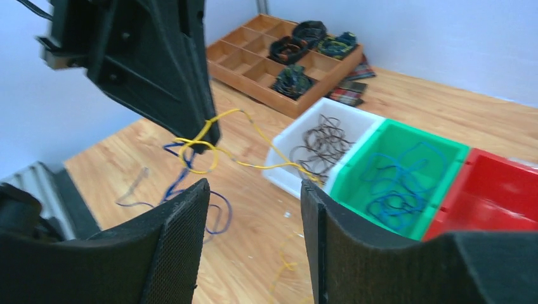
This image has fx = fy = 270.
Would the red bin seen at (490,202) need to move right or left in this photo to end up aligned with the gripper?
left

On which side of the white bin seen at (361,123) does the gripper appear in the picture, right or left?
left

The white bin seen at (361,123) remains still. In the picture, must the red bin seen at (490,202) travel down or up to get to it?
up

